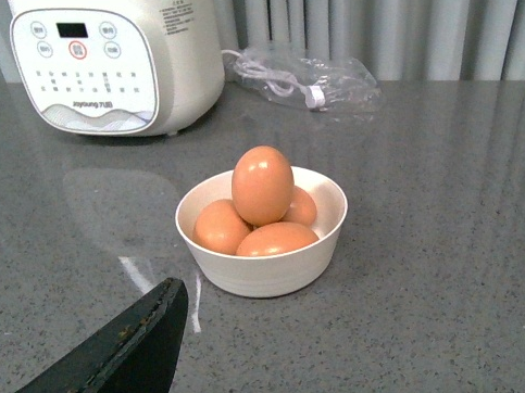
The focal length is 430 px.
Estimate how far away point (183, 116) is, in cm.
50.1
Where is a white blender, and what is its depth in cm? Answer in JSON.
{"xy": [114, 29], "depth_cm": 42.3}
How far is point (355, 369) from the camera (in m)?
0.241
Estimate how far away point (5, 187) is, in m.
0.426
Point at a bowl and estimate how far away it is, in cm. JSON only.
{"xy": [257, 277], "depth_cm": 26.7}
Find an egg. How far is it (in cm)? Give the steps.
Pixel: (261, 177)
Edges: (262, 146), (262, 225)
Size in the image = 225 - 146 = 79 px
Actual size ≈ 5.3 cm
Distance from the camera = focal length · actual size / size in the image = 430 · 5.3 / 79 = 28.8 cm
